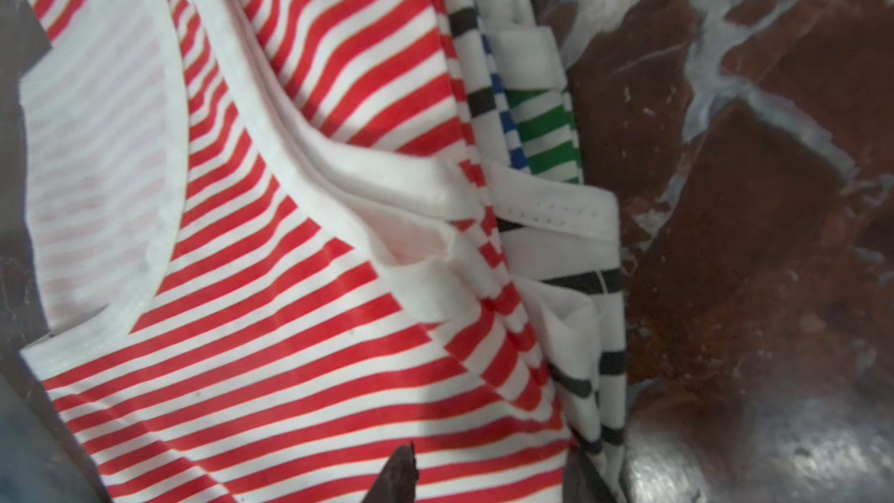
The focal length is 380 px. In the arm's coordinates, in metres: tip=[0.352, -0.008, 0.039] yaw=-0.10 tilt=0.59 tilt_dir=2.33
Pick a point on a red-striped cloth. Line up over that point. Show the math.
Red-striped cloth: pixel (306, 329)
Where the gripper would land: (491, 456)
Error right in the picture ≈ -0.064 m
Error up in the picture ≈ 0.023 m
Picture right, in the arm's axes = (cos(yaw), sin(yaw)) = (cos(-0.10), sin(-0.10)) = (0.995, -0.100)
Picture up, in the arm's axes = (-sin(yaw), cos(yaw)) = (0.100, 0.995)
Move = error right * picture right + error up * picture up = -0.064 * (0.995, -0.100) + 0.023 * (0.100, 0.995) = (-0.061, 0.029) m
Target = tip + move = (0.352, -0.008) + (-0.061, 0.029) = (0.291, 0.021) m
Length of the move = sqrt((-0.061)^2 + 0.029^2) = 0.068 m
Lined up already (within 0.02 m)? 0.068 >= 0.02, so no
